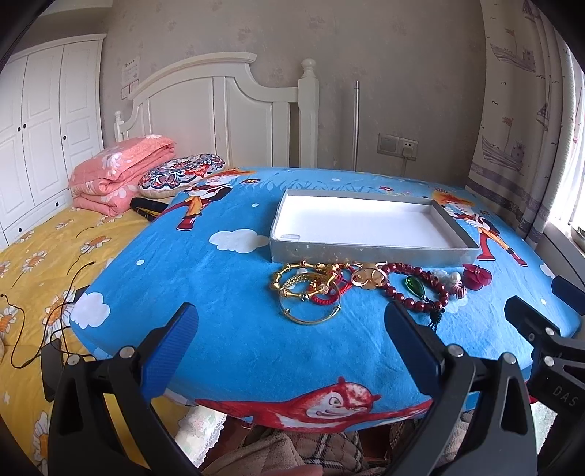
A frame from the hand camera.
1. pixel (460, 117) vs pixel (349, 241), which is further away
pixel (460, 117)
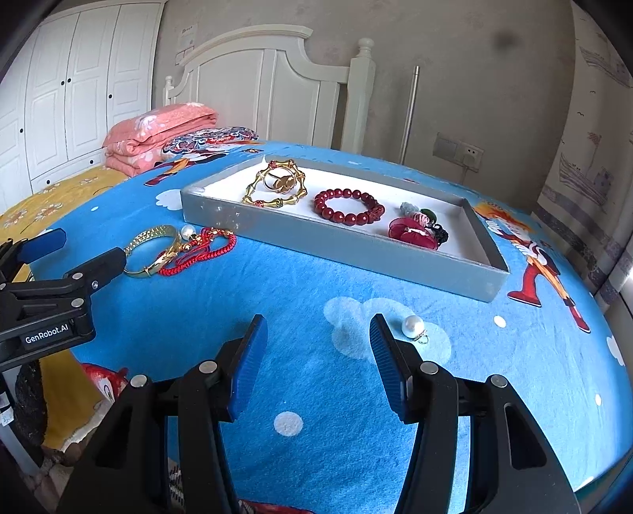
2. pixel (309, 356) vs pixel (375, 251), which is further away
pixel (375, 251)
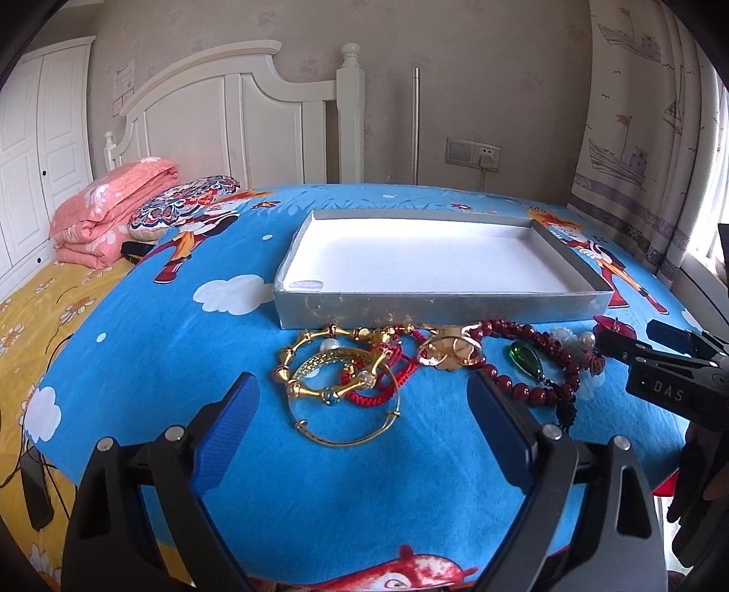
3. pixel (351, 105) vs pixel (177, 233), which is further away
pixel (351, 105)
